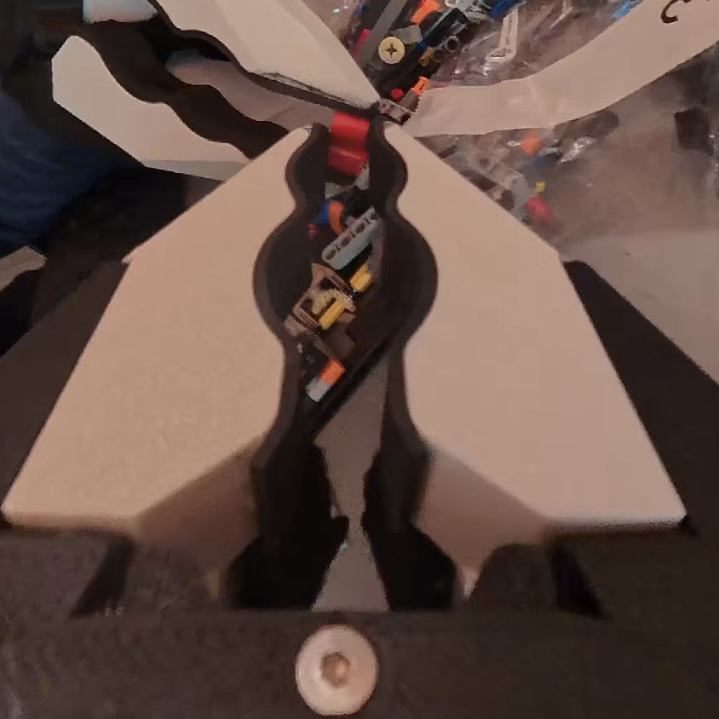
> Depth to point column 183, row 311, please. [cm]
8.6
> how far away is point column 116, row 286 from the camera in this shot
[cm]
8.9
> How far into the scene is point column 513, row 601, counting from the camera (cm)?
6.3
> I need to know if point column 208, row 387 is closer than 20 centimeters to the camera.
Yep
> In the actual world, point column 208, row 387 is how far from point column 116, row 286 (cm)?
2.2
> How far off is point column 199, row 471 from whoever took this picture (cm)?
7.1
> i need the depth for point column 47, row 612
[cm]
6.2
